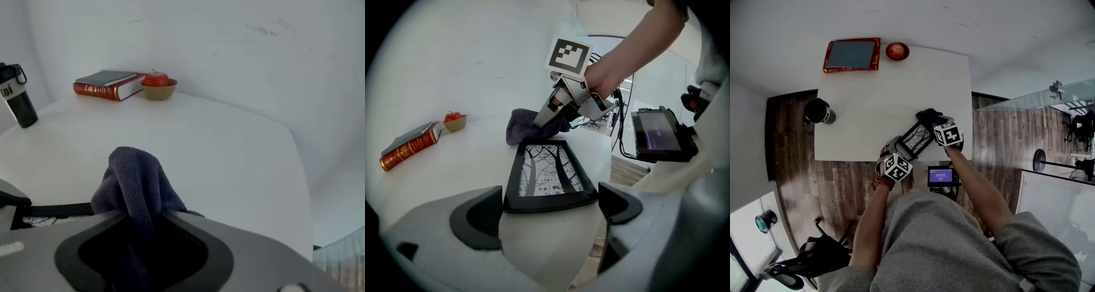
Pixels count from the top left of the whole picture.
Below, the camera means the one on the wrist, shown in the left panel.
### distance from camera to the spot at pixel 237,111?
~39 cm.

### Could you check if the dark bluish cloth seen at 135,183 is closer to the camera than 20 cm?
Yes.

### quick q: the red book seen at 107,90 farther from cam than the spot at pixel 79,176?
Yes.

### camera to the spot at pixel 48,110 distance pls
~29 cm.

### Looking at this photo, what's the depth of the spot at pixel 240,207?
~17 cm.

